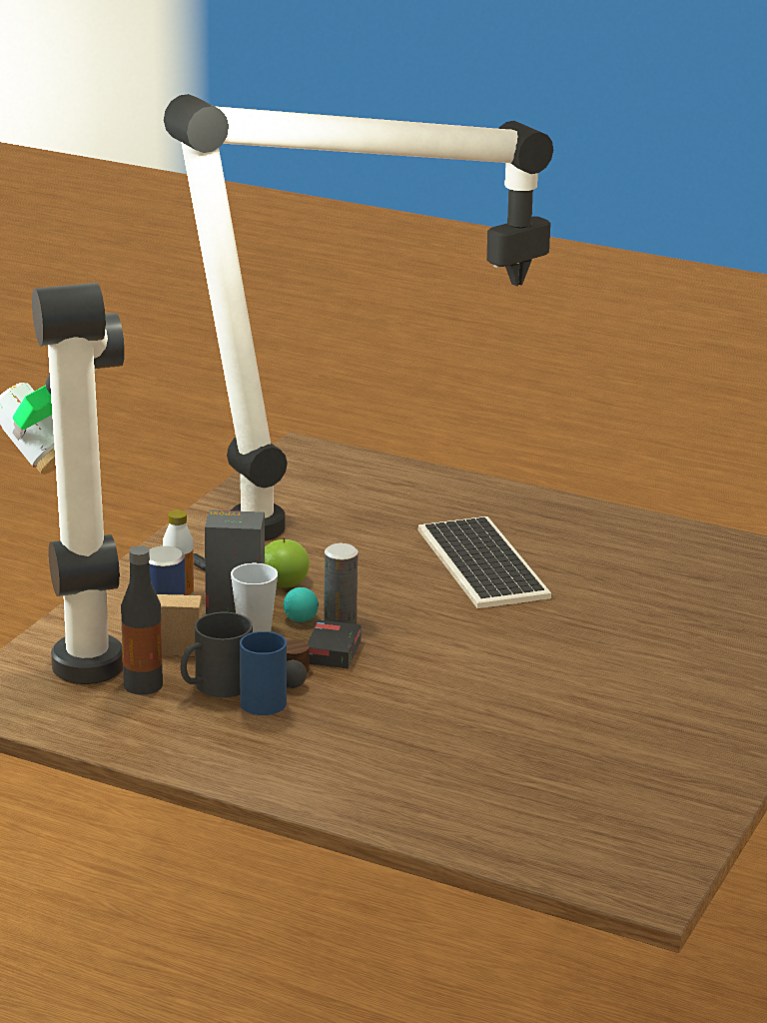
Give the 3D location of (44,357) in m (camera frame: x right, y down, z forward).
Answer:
(-1.042, -0.474, 7.045)

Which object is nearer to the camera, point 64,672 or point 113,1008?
point 64,672

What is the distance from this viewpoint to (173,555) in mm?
3638

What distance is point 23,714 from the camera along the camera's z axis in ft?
11.237

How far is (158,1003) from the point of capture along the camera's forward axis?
4210 mm

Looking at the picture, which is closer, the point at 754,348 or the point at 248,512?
the point at 248,512

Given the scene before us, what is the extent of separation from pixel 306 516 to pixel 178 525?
0.406 metres

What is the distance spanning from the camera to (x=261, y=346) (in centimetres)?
716.5

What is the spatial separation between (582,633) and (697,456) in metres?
2.868

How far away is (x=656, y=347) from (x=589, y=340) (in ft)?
0.699

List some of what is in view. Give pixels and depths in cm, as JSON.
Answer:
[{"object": "box", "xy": [334, 643], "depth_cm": 358.0}, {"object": "cup", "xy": [255, 593], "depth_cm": 360.3}]

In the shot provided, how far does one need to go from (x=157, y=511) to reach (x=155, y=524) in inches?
3.09

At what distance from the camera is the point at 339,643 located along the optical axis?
3.580 metres

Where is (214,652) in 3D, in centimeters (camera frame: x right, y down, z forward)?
(-25.5, 21.3, 345.0)

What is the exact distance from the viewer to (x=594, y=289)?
7694 mm

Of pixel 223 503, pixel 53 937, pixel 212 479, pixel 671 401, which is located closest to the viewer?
pixel 223 503

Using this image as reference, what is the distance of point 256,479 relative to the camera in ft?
12.830

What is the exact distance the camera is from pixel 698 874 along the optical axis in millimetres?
3086
